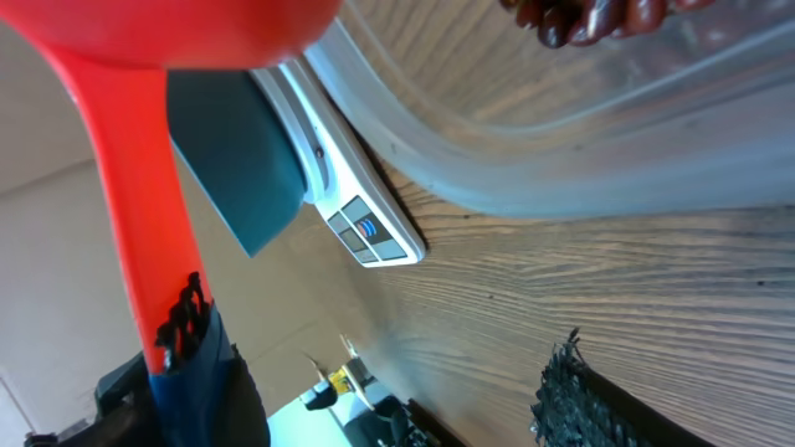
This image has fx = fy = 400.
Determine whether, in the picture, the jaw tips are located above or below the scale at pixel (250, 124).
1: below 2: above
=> 1
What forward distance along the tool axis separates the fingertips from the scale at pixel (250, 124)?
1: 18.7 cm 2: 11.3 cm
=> 1
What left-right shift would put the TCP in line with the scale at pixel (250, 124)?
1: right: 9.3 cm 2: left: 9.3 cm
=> 2
